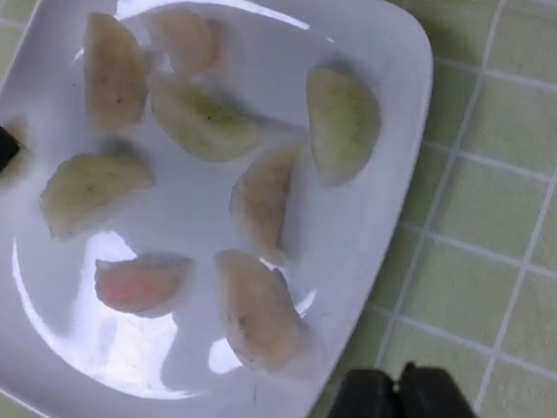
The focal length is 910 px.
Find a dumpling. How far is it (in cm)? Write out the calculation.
Pixel: (339, 96)
Endpoints: (340, 72), (349, 180)
Apparent span = sqrt((349 - 340)^2 + (180 - 72)^2) = 108 px
Physical span: about 5.1 cm
Distance = focal length * physical span / apparent span = 910 * 5.1 / 108 = 43.0 cm
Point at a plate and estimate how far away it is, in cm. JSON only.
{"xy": [137, 379], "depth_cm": 44.2}
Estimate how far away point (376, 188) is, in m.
0.418
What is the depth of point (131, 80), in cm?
47.5
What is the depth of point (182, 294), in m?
0.441
